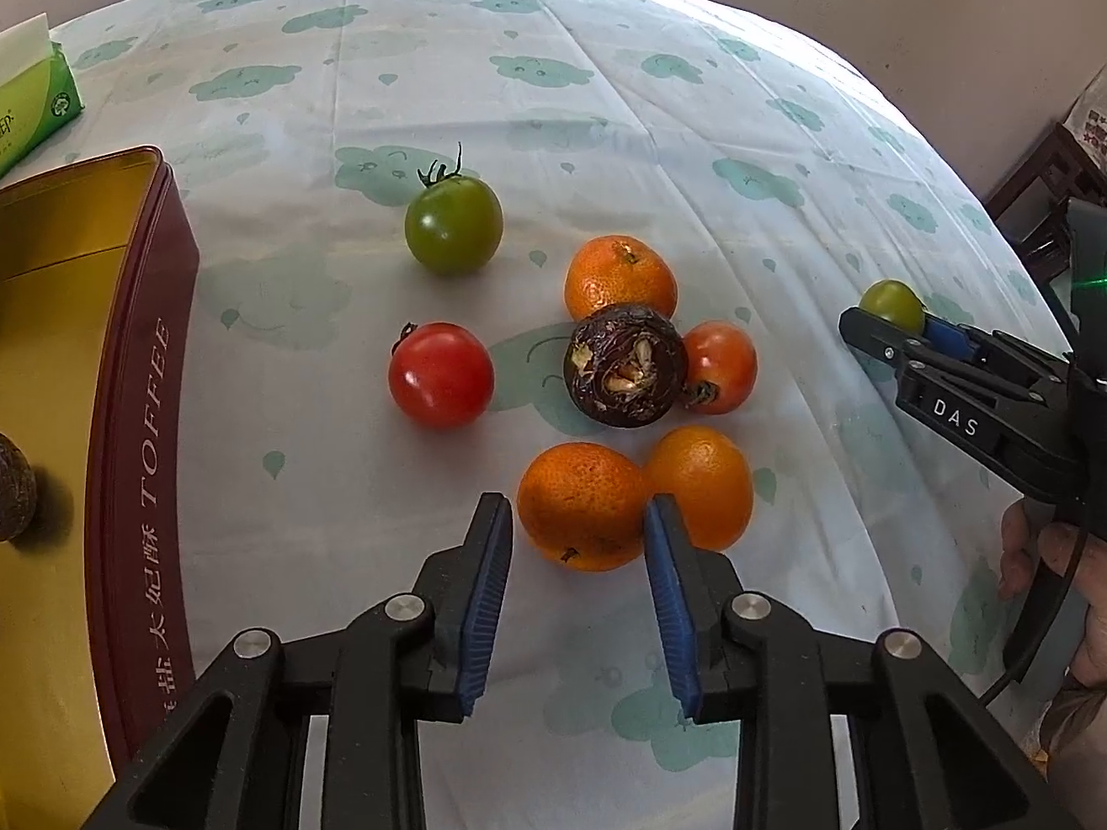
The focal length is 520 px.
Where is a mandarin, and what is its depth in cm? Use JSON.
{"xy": [622, 279], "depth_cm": 17.1}
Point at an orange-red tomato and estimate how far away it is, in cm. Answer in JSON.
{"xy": [726, 363], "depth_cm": 16.9}
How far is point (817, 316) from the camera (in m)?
0.238
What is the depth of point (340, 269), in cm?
17.7
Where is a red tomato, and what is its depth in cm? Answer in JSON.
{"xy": [439, 375], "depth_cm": 14.1}
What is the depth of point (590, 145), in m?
0.258
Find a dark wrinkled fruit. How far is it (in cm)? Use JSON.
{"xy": [626, 363], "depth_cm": 15.4}
